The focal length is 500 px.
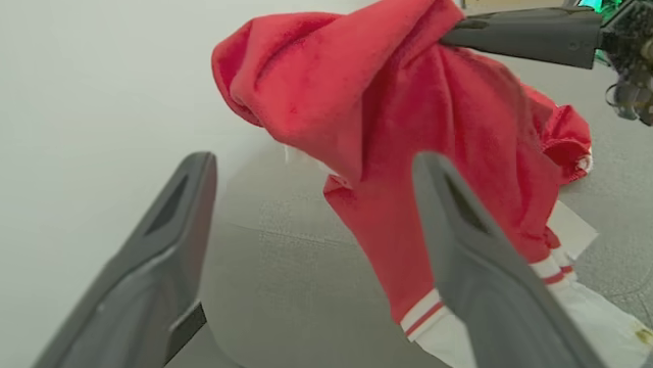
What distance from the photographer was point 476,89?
0.258 metres

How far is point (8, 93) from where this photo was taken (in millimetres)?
640

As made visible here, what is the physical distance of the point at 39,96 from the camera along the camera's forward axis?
67.2cm

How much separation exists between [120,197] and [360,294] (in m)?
0.447

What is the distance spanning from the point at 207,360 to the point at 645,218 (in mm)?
782

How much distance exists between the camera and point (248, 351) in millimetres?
744

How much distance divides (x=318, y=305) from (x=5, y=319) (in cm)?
43.7

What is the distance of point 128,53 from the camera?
0.773 metres

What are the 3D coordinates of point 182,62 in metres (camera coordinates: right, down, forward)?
(-0.255, -0.214, 0.859)

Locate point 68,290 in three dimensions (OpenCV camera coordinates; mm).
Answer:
(-387, 160, 755)

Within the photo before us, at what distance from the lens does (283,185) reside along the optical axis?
0.723 meters

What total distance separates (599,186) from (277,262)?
39.8cm

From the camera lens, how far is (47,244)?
2.361 feet

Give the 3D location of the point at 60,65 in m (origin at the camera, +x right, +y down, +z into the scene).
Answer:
(-0.381, -0.168, 0.689)

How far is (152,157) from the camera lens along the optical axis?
0.844 meters

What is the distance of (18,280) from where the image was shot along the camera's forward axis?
695mm
